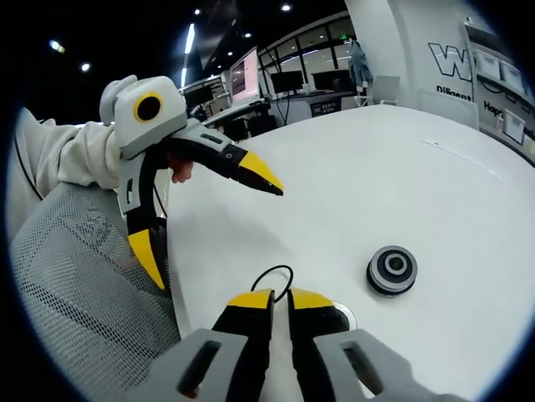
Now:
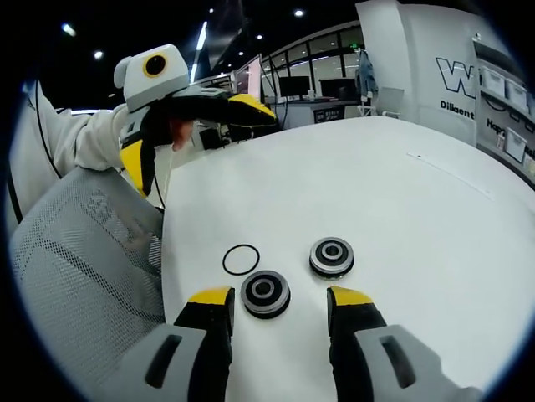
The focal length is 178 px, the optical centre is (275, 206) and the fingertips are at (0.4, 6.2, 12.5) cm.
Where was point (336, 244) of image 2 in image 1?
[399, 256]
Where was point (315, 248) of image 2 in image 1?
[376, 260]
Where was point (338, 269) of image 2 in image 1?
[402, 286]
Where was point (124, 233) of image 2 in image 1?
[126, 250]
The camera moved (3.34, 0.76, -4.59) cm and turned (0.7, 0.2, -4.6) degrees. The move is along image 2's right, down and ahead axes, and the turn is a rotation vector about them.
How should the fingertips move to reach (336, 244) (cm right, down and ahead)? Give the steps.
Match in image 1: (399, 256)
Lens distortion: too large to triangulate
Depth by eye: about 15.9 cm
Right of the camera: about 5.8 cm
Down from the camera: about 3.7 cm
From the fingertips = (right, down, depth) - fingertips = (5.8, 3.7, 15.9) - (0.4, 6.2, 12.5) = (5.4, -2.5, 3.4) cm
Is that point where the fingertips would close? no
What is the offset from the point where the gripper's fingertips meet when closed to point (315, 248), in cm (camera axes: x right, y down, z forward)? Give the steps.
Match in image 1: (376, 260)
Lens distortion: too large to triangulate
Depth by eye: about 16.4 cm
Right of the camera: about 3.9 cm
Down from the camera: about 4.0 cm
From the fingertips = (right, down, depth) - fingertips = (3.9, 4.0, 16.4) - (0.4, 6.2, 12.5) = (3.5, -2.2, 3.9) cm
Is that point where the fingertips would close? no
